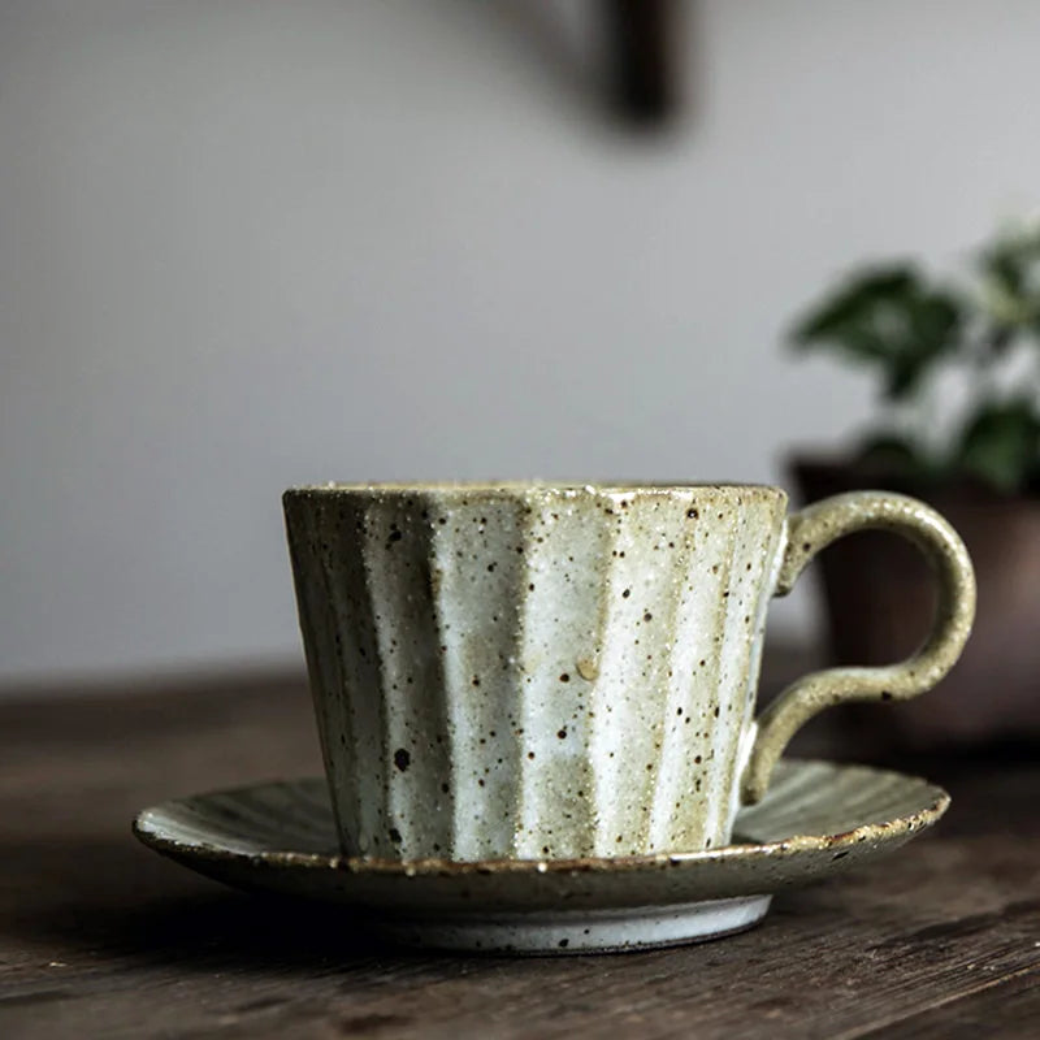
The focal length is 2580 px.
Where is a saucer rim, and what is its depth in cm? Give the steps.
Position in the image: (542, 867)
Endpoints: (152, 848), (945, 809)
Apparent size = √((945 - 152)² + (848 - 809)²) = 794 px
Actual size ≈ 13.3 cm
Distance = focal length × actual size / apparent size = 2580 × 13.3 / 794 = 43.2 cm
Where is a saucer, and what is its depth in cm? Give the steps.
Position in the image: (550, 889)
Endpoints: (147, 844), (947, 805)
Apparent size = √((947 - 147)² + (844 - 805)²) = 801 px
Actual size ≈ 13.8 cm
Distance = focal length × actual size / apparent size = 2580 × 13.8 / 801 = 44.4 cm
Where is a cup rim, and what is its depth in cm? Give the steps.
Position in the image: (531, 488)
Endpoints: (285, 492), (780, 488)
Apparent size = √((780 - 285)² + (492 - 488)²) = 495 px
Actual size ≈ 8.8 cm
Distance = focal length × actual size / apparent size = 2580 × 8.8 / 495 = 45.9 cm
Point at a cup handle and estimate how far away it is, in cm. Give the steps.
Position in the image: (866, 679)
Endpoints: (749, 804), (928, 507)
Apparent size = √((928 - 749)² + (804 - 507)²) = 347 px
Actual size ≈ 6.7 cm
Distance = focal length × actual size / apparent size = 2580 × 6.7 / 347 = 49.8 cm
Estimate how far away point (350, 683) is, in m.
0.470
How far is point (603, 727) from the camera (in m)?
0.457
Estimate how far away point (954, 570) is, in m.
0.496
